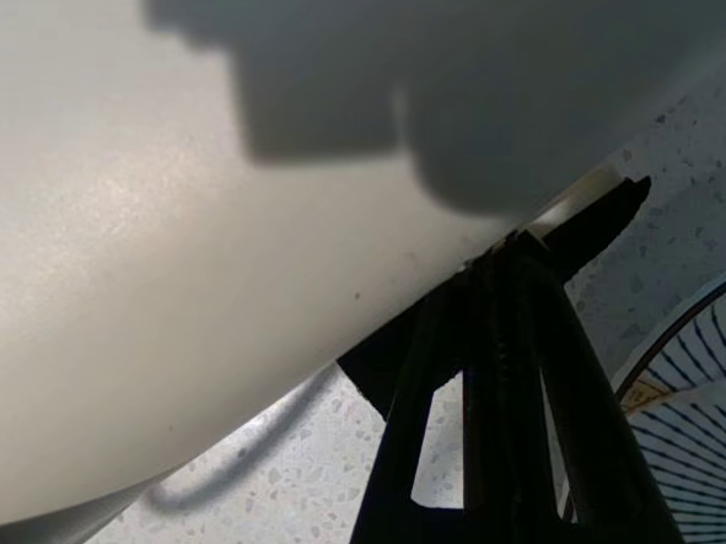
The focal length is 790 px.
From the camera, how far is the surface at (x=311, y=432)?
22.4cm

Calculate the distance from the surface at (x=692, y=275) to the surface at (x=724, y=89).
5.2cm

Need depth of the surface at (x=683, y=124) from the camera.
21.5cm

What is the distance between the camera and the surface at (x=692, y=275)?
21.3cm

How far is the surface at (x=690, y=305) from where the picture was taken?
19.5cm

